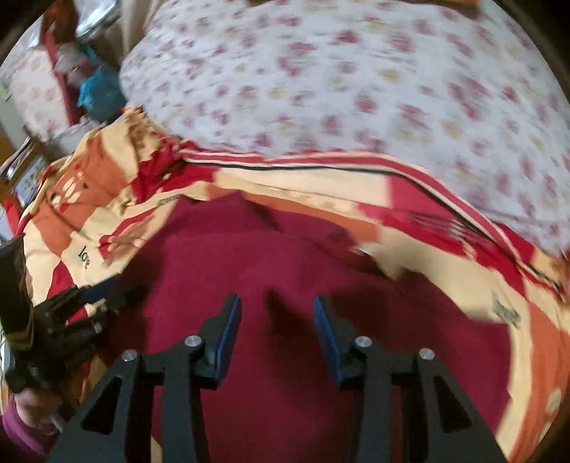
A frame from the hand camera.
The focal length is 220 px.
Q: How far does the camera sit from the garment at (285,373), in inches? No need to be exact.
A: 5 in.
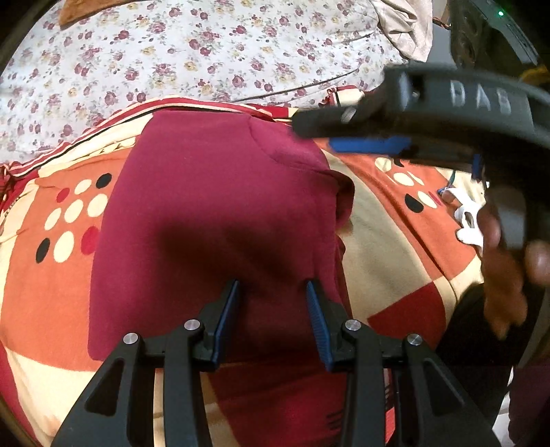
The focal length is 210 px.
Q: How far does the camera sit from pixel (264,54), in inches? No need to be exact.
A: 14 in.
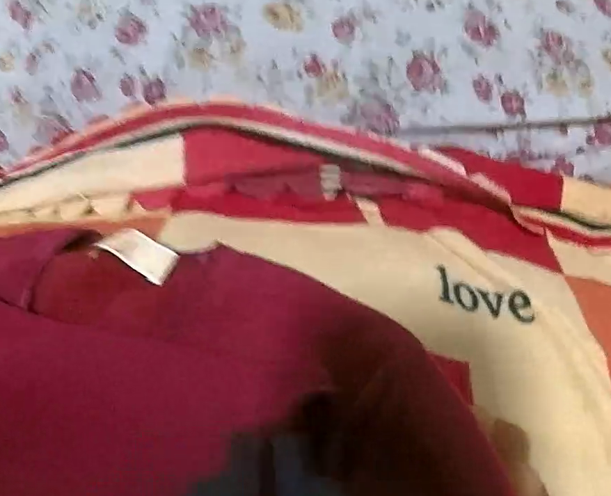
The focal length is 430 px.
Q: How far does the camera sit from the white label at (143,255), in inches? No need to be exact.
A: 8 in.
